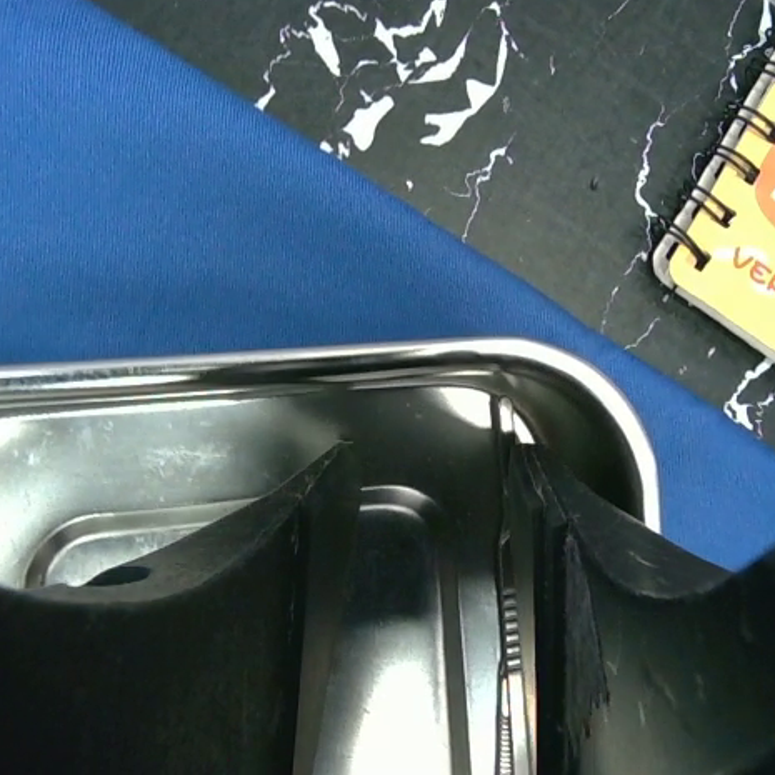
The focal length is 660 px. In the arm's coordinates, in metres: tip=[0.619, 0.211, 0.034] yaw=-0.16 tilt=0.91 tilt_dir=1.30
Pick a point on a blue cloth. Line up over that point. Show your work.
Blue cloth: at (124, 212)
Going straight down, the gripper lands at: (428, 452)
Offset right in the picture ≈ -0.067 m
Offset up in the picture ≈ 0.053 m
Picture right, in the arm's axes = (cos(yaw), sin(yaw)) = (cos(-0.16), sin(-0.16)) = (0.987, -0.159)
Picture up, in the arm's axes = (-sin(yaw), cos(yaw)) = (0.159, 0.987)
Move = offset right × picture right + offset up × picture up = -0.067 × (0.987, -0.159) + 0.053 × (0.159, 0.987) = (-0.058, 0.063) m
Target = tip + move = (0.619, 0.211) + (-0.058, 0.063) = (0.561, 0.274) m
Distance to move = √((-0.058)² + 0.063²) = 0.086 m
Lined up already (within 0.02 m)? 0.086 ≥ 0.02, so no
